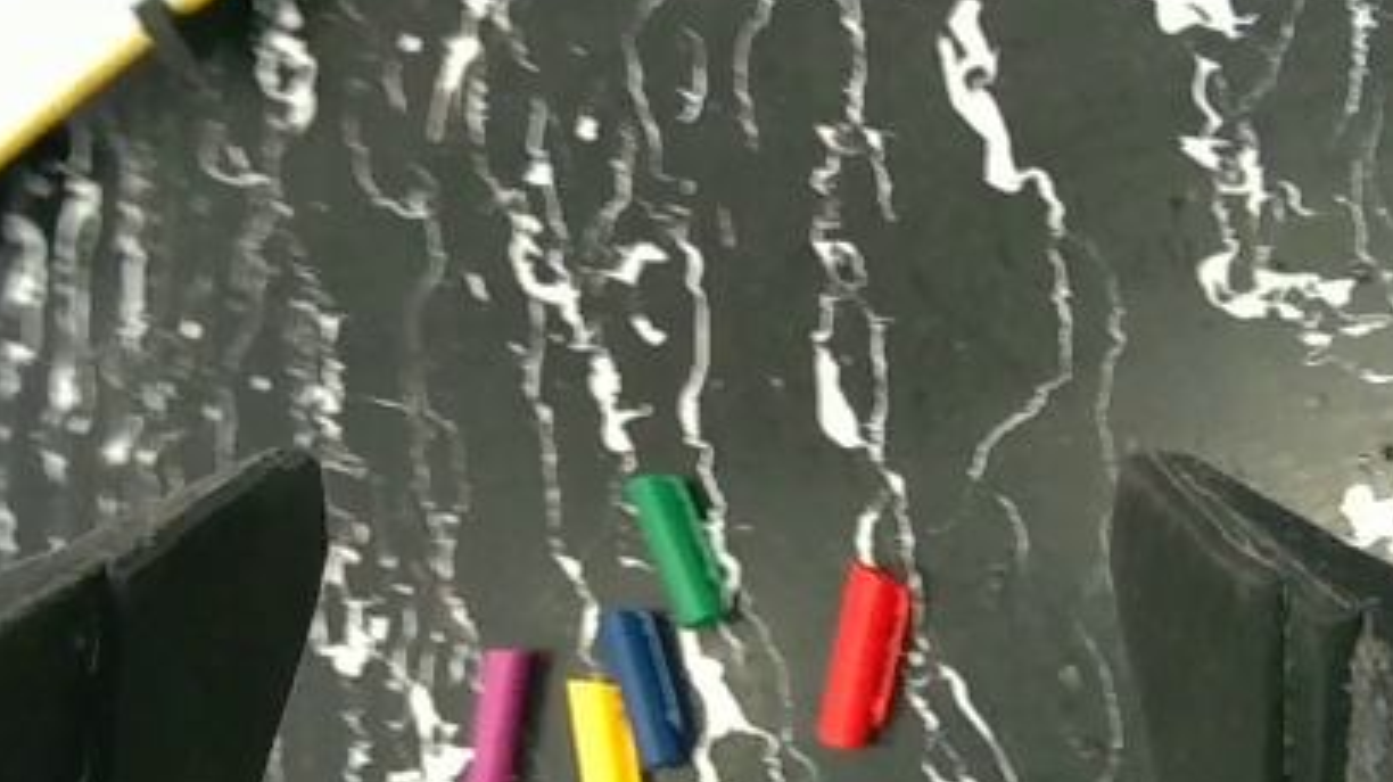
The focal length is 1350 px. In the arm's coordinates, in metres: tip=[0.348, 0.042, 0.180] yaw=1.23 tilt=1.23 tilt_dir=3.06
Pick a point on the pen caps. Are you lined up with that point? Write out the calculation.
Pen caps: at (650, 688)
Spot straight below the gripper: (1183, 572)
Offset right in the image: about -0.134 m
Offset up in the image: about -0.023 m
Image right, in the arm's axes = (cos(yaw), sin(yaw)) = (cos(1.23), sin(1.23)) = (0.334, 0.942)
Image up, in the arm's axes = (-sin(yaw), cos(yaw)) = (-0.942, 0.334)
Move = offset right * image right + offset up * image up = -0.134 * (0.334, 0.942) + (-0.023) * (-0.942, 0.334) = (-0.023, -0.134) m
New position = tip + move = (0.348, 0.042) + (-0.023, -0.134) = (0.325, -0.092) m
Length of the move = sqrt((-0.023)^2 + (-0.134)^2) = 0.136 m
Lined up (within 0.02 m)? 0.136 >= 0.02, so no
